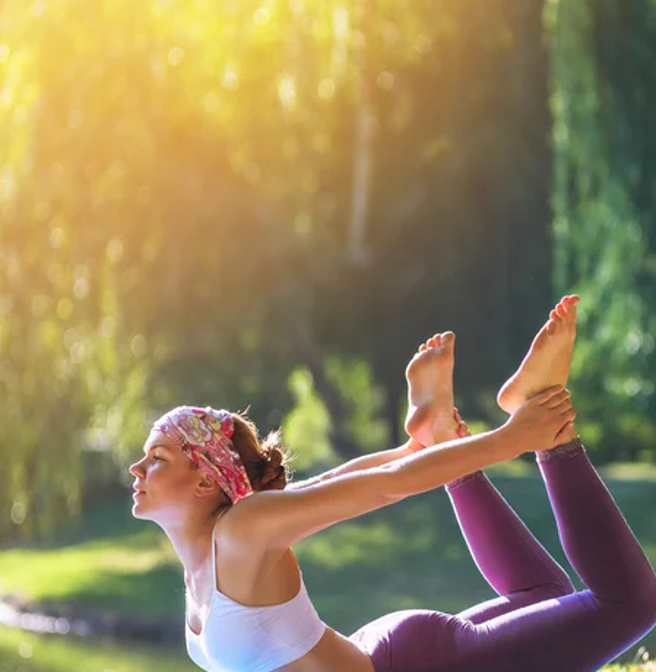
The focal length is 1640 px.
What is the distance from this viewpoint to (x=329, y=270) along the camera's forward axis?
57.7ft

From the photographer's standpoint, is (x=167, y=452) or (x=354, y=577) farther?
(x=354, y=577)

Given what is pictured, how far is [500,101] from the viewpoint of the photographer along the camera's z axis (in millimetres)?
16474

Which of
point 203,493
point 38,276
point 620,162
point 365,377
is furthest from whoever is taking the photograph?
point 365,377

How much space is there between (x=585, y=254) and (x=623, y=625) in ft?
27.8

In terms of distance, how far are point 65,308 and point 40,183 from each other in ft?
3.90

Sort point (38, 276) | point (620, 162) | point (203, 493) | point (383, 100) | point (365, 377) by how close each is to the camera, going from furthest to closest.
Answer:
point (365, 377)
point (383, 100)
point (38, 276)
point (620, 162)
point (203, 493)

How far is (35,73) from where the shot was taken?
1376cm

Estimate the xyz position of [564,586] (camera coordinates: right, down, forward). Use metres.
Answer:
(0.66, 0.70, 4.55)

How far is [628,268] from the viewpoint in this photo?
12.1 m

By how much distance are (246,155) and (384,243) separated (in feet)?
7.07

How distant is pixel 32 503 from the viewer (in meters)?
14.7

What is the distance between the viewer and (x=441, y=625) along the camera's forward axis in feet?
13.7

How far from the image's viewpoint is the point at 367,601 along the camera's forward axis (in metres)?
17.3

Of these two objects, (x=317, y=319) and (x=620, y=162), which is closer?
(x=620, y=162)

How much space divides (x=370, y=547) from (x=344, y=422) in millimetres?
1814

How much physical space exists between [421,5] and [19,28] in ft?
12.0

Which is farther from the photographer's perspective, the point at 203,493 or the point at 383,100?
the point at 383,100

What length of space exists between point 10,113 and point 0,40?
599mm

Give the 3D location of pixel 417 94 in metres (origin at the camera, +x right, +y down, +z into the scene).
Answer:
(0.90, -2.45, 16.70)

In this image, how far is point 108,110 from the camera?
14279 mm

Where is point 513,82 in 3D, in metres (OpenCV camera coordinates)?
(1.82, -2.49, 16.20)

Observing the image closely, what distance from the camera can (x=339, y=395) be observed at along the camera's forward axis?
19.5 metres
